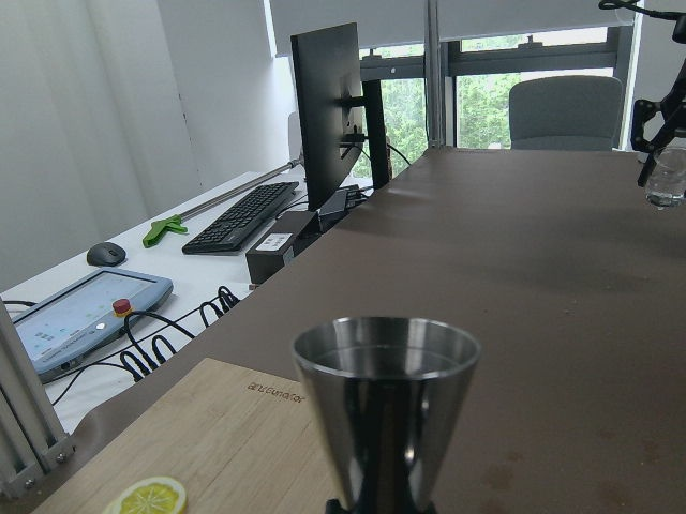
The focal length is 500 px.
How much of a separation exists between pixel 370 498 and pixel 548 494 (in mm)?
357

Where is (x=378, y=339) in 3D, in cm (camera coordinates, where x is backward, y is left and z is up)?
(-14.5, -1.0, -2.3)

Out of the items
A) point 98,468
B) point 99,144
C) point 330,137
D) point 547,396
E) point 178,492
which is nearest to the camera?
point 178,492

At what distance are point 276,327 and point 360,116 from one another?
0.75 meters

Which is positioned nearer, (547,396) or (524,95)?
(547,396)

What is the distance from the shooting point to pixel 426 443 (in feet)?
0.37

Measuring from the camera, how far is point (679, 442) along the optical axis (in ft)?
1.44

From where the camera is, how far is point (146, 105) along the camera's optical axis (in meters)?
2.27

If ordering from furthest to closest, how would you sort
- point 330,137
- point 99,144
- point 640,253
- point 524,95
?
point 99,144 → point 524,95 → point 330,137 → point 640,253

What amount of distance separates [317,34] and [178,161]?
1.57 metres

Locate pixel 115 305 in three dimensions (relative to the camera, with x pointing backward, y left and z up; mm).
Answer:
(-884, 405, -81)

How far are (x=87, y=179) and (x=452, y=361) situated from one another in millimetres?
2841

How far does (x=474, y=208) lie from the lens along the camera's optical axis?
97.9cm

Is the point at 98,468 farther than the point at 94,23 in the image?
No

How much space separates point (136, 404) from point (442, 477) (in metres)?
0.34

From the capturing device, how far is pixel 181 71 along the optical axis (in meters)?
2.19

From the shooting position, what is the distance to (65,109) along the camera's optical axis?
244.4 cm

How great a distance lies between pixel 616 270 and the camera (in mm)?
710

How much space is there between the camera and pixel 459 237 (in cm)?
86.6

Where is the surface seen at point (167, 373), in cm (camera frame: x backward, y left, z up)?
(-60.2, 21.2, -13.7)

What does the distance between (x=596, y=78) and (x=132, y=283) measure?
6.293ft

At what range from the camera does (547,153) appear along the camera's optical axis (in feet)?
4.08

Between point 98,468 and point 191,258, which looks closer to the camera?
point 98,468
